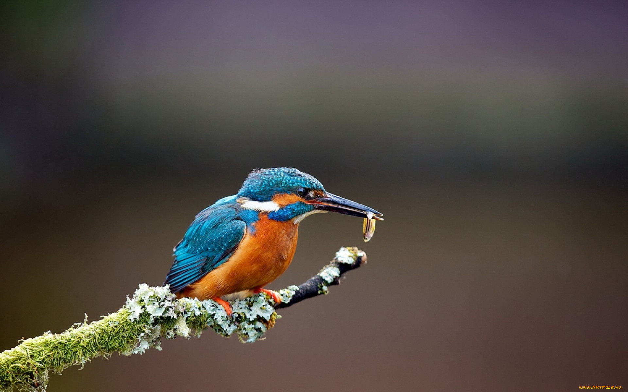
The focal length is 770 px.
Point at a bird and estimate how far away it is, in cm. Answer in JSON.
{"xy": [251, 235], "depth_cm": 44.1}
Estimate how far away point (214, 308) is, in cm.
43.4
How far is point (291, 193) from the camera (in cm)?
44.2
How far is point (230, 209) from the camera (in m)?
0.455
